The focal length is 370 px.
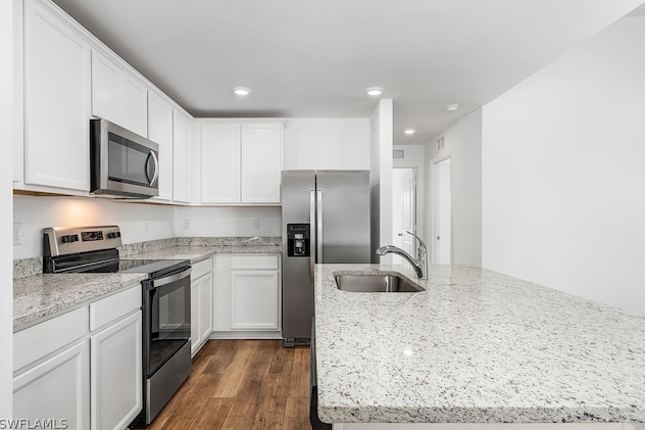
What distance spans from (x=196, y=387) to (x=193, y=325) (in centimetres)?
55

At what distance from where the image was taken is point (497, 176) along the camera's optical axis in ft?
12.5

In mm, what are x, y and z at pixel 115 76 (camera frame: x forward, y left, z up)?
(2282, 1291, 867)

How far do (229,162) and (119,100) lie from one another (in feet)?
5.21

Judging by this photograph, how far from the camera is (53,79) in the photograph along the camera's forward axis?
1.74m

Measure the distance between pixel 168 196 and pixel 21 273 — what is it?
141 centimetres

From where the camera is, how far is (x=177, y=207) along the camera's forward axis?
416 centimetres

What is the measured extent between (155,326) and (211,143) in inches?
87.0

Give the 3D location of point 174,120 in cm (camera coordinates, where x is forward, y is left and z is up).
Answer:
(333, 135, 86)

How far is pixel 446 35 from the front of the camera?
88.5 inches

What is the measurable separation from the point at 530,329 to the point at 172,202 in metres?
3.06

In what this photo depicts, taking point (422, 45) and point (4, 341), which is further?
point (422, 45)

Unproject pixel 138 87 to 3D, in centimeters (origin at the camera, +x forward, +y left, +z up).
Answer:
(259, 131, 90)

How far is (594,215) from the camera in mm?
3798

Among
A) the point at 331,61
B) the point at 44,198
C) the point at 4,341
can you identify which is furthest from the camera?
the point at 331,61

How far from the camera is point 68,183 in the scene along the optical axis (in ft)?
6.09

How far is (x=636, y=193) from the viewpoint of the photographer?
3.77 metres

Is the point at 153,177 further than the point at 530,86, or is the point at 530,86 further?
the point at 530,86

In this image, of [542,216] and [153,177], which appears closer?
[153,177]

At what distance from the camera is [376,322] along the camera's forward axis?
3.51ft

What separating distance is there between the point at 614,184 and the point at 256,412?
13.3 feet

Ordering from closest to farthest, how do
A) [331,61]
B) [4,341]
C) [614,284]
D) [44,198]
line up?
[4,341] → [44,198] → [331,61] → [614,284]

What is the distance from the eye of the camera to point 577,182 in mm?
3801
